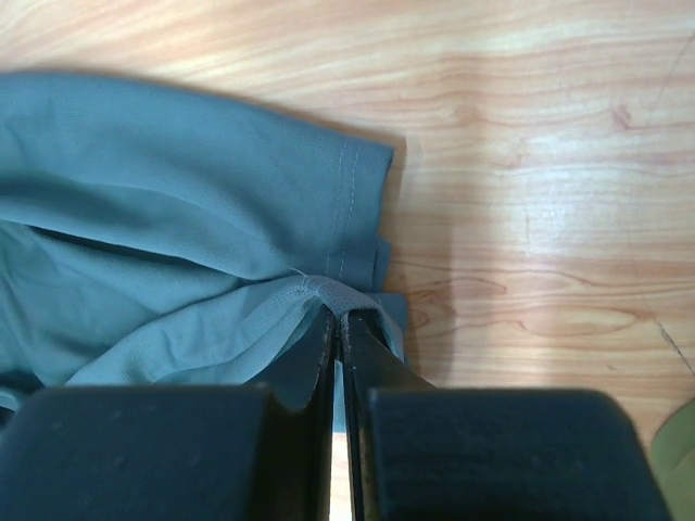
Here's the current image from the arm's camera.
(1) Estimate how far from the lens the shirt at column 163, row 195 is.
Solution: I'd estimate 21.0 centimeters.
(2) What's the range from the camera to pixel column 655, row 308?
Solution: 16.6 centimeters.
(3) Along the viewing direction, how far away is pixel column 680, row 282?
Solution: Its depth is about 16.0 centimeters.
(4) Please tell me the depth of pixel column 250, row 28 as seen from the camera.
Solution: That's 17.2 centimeters.
